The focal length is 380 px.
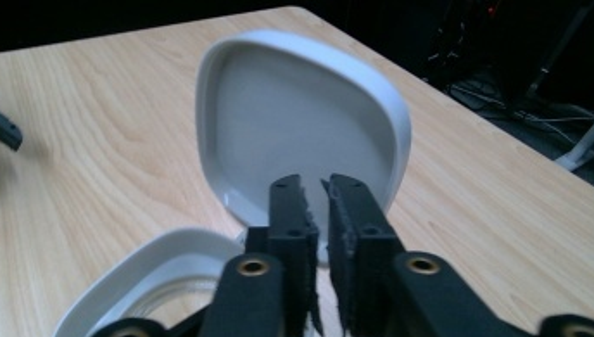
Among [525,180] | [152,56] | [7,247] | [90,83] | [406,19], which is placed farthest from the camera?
[406,19]

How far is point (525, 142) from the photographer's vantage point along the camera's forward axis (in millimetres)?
1683

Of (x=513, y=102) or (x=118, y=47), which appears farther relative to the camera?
(x=513, y=102)

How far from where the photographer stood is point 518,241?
1.008 ft

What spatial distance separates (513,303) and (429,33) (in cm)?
144.6

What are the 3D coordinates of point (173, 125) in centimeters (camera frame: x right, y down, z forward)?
(-12.0, -4.2, 36.0)

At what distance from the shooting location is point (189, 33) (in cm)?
50.5

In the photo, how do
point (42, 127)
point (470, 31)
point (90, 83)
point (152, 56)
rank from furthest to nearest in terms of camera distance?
1. point (470, 31)
2. point (152, 56)
3. point (90, 83)
4. point (42, 127)

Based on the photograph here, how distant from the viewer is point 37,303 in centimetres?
21.9

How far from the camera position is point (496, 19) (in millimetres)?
1859

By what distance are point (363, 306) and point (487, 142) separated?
38.2cm

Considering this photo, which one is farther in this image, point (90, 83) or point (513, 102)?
point (513, 102)

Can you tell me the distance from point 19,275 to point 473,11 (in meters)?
1.94

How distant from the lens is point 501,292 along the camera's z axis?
10.57 inches

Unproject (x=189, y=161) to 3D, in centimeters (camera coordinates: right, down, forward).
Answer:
(-9.5, -0.6, 32.6)

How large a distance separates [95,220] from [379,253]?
0.829 ft

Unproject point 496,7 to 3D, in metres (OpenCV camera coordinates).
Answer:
(0.932, -0.751, 1.800)

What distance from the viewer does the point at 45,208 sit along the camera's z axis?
270 millimetres

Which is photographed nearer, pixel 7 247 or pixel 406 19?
pixel 7 247

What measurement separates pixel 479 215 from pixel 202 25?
42.8 centimetres

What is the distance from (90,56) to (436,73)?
169.8 cm

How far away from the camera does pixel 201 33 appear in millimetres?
510

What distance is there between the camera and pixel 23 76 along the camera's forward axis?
15.15 inches
